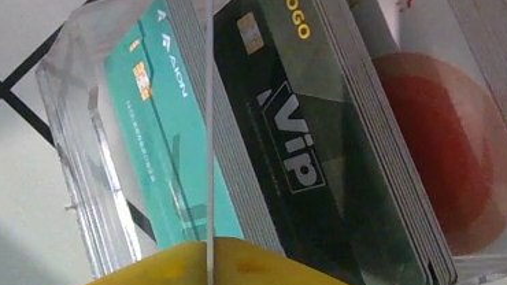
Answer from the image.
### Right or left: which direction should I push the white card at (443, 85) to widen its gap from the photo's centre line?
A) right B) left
A

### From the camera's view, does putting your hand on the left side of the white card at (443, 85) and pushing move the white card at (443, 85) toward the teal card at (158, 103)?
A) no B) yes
A

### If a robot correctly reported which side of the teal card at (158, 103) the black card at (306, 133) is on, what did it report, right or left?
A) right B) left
A

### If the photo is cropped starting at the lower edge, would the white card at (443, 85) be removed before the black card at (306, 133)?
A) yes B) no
B

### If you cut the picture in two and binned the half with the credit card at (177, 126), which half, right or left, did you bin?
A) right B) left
B

